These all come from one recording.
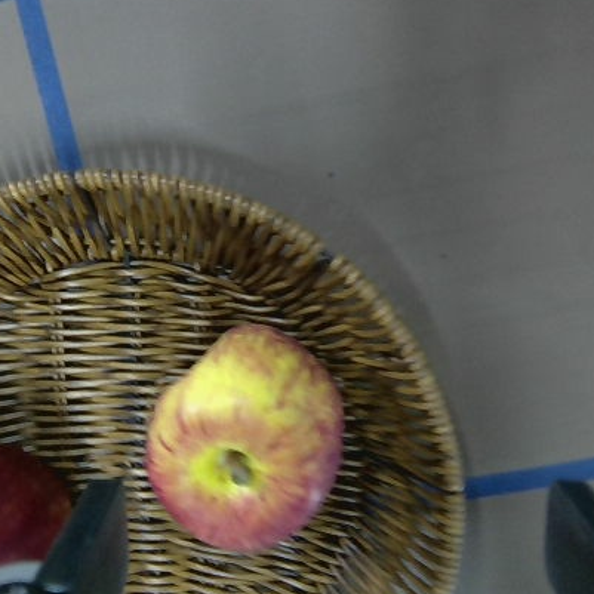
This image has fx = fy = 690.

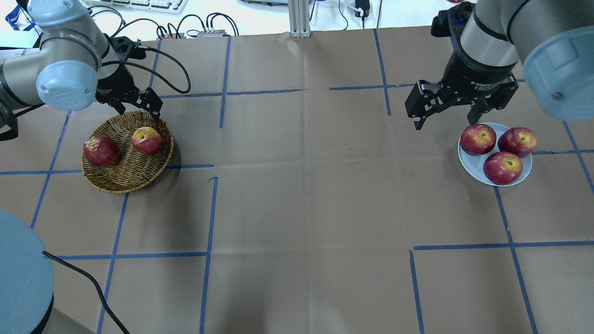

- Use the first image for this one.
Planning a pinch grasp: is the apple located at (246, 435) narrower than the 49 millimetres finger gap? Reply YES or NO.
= NO
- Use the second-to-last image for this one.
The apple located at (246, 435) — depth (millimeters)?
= 215
